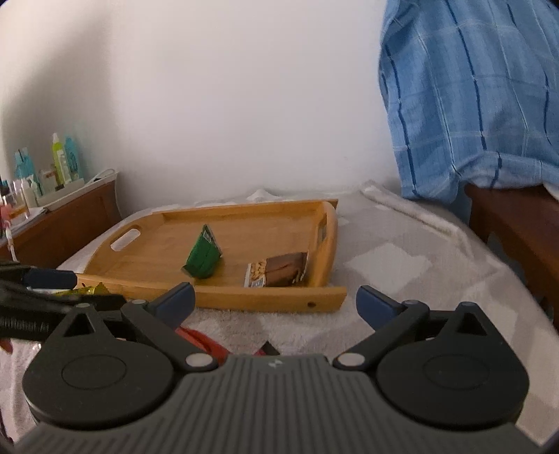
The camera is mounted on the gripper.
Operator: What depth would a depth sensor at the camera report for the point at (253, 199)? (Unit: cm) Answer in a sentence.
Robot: Measured from the camera, the point at (253, 199) is 61.2 cm away.
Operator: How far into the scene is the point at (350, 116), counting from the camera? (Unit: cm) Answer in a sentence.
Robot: The depth of the point at (350, 116) is 57.1 cm.
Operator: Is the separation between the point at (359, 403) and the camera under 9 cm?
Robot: Yes.
